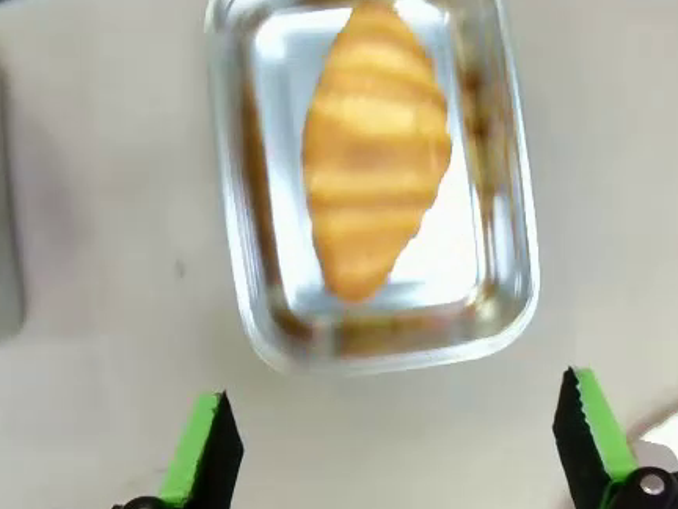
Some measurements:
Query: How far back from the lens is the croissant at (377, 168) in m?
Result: 0.240
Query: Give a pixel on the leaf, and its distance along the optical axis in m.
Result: can't see any leaf
